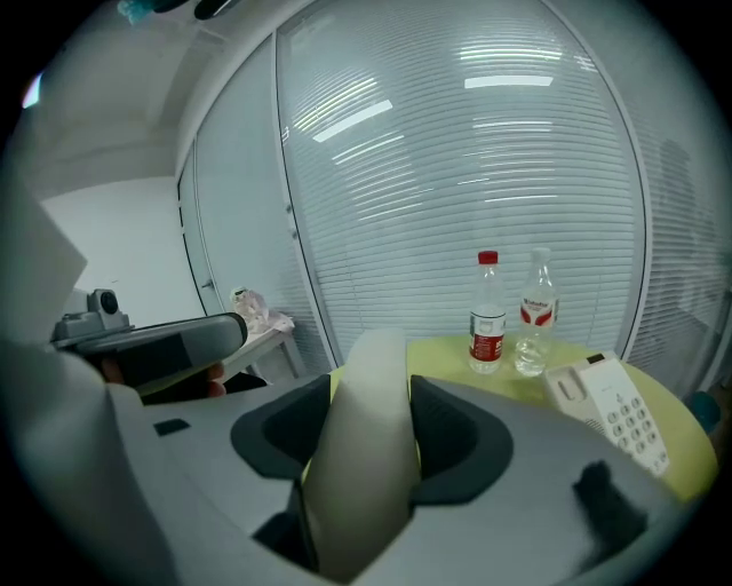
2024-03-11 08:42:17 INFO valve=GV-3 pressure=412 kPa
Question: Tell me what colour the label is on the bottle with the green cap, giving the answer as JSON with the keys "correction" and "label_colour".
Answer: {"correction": "No bottle has a green cap; one has a red cap", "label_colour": "red and white"}

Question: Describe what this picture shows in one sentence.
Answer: A gripper holds a long white object, apparently a phone handset, near a round yellow-green table with two plastic bottles and a phone base, in front of glass panels with closed blinds.

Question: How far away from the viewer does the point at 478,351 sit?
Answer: Depth: 27.8 cm.

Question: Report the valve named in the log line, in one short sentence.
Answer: The valve is GV-3.

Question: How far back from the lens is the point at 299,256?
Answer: 60.3 cm from the camera.

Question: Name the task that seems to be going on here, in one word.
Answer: Grasping

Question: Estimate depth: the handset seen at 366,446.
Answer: Its depth is about 7.7 cm.

